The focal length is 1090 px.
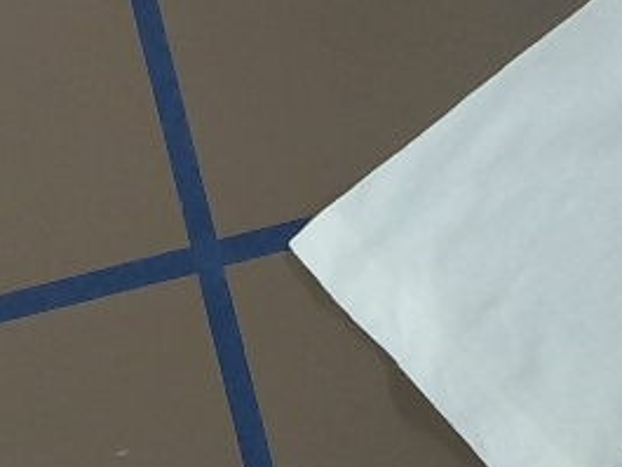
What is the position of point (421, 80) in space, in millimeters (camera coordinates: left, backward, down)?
(-40, -403, -56)

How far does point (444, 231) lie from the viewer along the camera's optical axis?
0.40 m

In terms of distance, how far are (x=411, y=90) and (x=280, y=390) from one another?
0.387ft

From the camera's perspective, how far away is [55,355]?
0.39m

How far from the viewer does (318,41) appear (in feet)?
1.32

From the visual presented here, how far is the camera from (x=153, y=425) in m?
0.39

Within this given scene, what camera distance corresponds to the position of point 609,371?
0.39m

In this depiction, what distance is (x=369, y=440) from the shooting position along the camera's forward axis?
1.273 feet

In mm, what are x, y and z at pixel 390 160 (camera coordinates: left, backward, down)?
(-28, -398, -26)

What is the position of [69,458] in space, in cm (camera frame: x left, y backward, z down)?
(8.5, -38.4, 7.9)

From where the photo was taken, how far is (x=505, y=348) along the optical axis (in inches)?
15.38

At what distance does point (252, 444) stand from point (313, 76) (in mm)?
134

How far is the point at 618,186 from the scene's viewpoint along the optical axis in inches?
15.70

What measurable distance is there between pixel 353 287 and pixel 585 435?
0.09m

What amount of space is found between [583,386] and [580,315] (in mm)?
24

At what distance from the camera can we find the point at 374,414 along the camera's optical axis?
0.39 m

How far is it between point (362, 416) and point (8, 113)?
0.17 m

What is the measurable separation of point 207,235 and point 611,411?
5.90 inches
